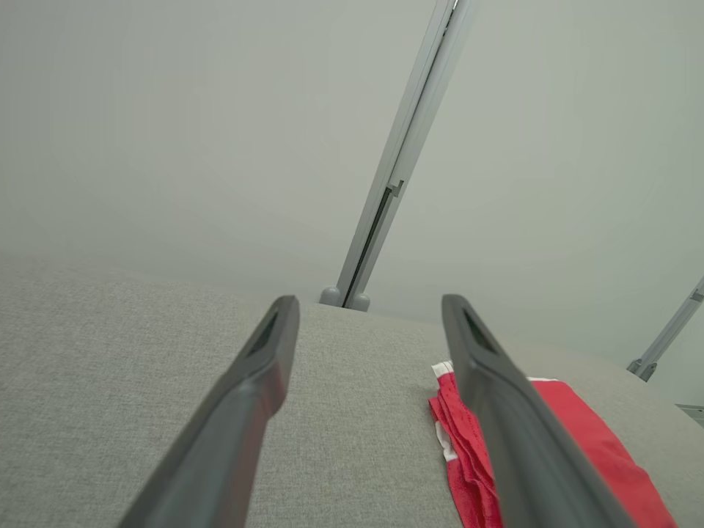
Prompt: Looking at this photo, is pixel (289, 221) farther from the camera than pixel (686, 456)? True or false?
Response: True.

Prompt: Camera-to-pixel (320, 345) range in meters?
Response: 0.358

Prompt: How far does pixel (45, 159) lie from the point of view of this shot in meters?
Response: 0.591

